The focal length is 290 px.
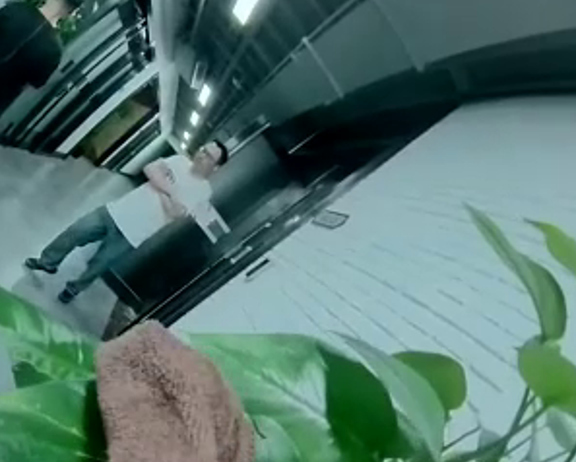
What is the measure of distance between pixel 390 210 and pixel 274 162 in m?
2.084

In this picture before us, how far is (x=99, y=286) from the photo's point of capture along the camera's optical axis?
8.253 ft

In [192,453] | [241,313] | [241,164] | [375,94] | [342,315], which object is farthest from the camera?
[241,164]

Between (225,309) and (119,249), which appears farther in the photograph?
(119,249)

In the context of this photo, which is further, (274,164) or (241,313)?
(274,164)

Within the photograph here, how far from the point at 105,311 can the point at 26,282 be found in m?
0.896

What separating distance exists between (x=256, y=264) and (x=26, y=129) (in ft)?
12.051

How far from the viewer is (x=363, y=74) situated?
237.5 cm

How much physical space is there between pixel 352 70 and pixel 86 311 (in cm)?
298.4

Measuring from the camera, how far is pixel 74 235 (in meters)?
1.906

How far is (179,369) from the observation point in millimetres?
80

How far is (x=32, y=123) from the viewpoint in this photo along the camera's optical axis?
289.8 centimetres

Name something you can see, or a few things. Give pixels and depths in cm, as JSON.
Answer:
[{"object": "cloth", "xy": [163, 443], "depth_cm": 6.2}]

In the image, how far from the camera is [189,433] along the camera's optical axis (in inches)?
2.64

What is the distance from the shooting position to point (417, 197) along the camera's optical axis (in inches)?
53.70

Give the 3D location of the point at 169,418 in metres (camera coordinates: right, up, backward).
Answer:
(-0.032, -0.054, -0.069)

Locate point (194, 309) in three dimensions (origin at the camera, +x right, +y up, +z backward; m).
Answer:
(-0.527, -0.450, -1.620)

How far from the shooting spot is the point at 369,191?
1.678 metres
